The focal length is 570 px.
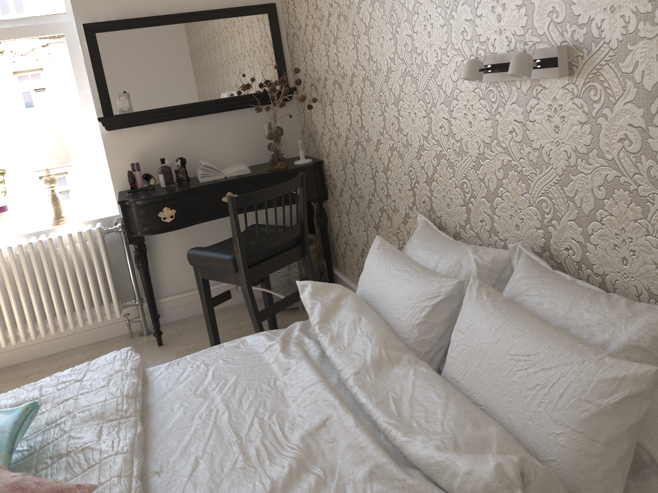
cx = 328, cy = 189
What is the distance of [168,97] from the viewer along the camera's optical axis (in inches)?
125

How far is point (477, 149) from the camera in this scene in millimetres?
1711

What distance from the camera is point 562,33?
1.29 metres

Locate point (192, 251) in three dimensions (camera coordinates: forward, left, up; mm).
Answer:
(2615, 630, -288)

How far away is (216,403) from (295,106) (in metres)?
2.22

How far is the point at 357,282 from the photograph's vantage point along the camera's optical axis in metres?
3.05

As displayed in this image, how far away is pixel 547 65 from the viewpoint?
1.32 m

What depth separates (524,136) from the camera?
4.91 ft

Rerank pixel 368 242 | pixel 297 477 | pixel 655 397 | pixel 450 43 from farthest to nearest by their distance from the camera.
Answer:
pixel 368 242 > pixel 450 43 > pixel 297 477 > pixel 655 397

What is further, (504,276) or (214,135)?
(214,135)

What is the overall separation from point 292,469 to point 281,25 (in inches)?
105

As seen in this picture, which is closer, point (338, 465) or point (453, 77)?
point (338, 465)

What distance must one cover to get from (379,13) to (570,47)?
99cm

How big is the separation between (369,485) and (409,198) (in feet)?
4.17

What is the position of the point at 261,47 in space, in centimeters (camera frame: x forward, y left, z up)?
(332, 39, 83)

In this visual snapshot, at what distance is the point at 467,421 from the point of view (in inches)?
44.7

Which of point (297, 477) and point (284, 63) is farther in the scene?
point (284, 63)

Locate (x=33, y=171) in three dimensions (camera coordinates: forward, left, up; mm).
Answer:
(3243, 1689, 102)

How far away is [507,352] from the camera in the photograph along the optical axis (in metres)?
1.19

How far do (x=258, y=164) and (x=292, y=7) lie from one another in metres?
0.92

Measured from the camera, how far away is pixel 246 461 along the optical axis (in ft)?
4.11

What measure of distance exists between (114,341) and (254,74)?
173cm

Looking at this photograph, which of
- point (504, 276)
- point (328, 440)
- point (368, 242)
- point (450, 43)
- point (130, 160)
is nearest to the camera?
point (328, 440)
